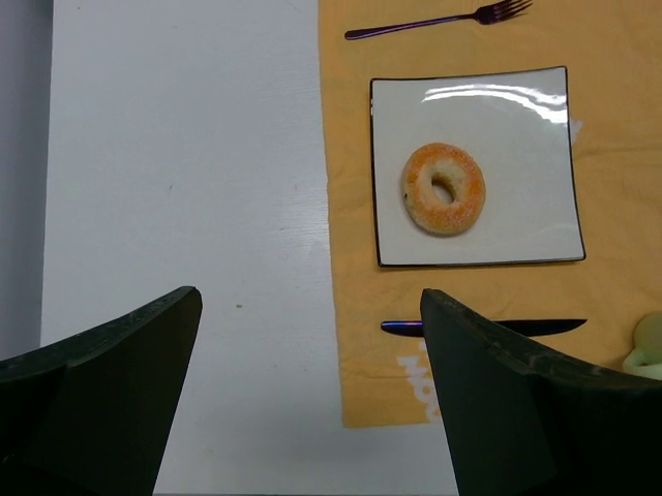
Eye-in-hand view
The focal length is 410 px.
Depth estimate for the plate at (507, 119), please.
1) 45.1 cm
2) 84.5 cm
1) 45.1 cm
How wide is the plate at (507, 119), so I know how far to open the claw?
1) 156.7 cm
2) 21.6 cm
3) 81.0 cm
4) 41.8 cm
2) 21.6 cm
